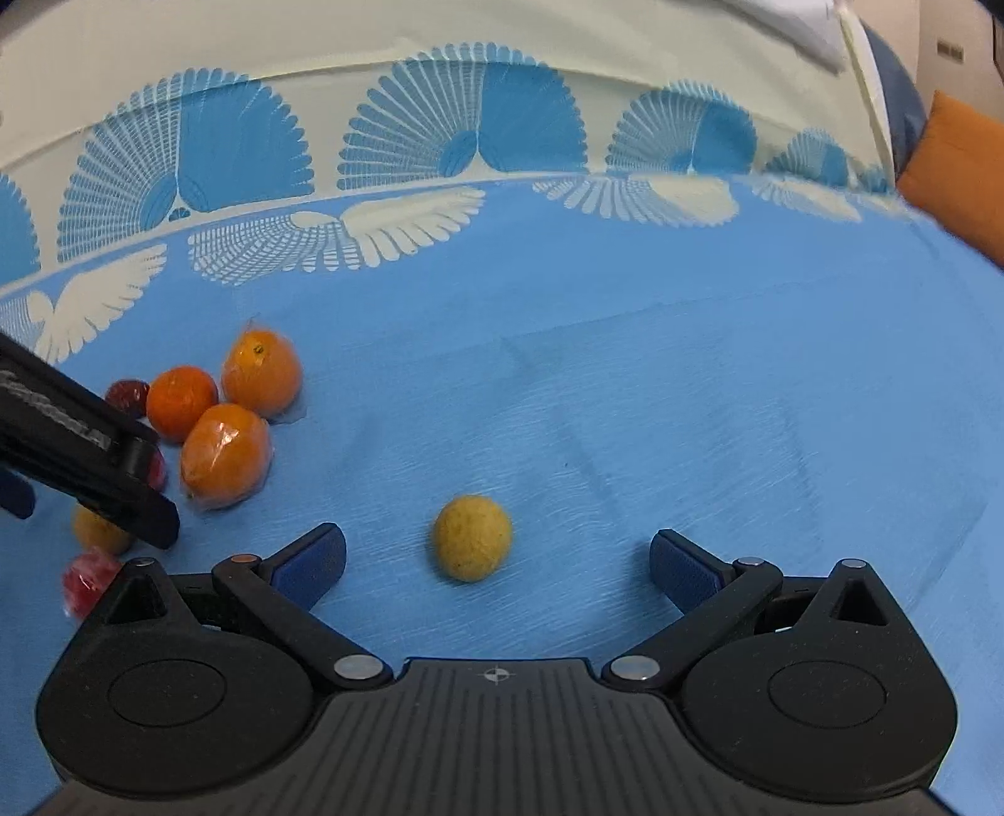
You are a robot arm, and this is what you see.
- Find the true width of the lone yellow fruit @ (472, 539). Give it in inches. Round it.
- 1 in.
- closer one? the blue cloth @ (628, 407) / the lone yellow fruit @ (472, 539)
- The lone yellow fruit.
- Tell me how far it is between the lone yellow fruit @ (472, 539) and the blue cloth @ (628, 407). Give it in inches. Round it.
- 4 in.
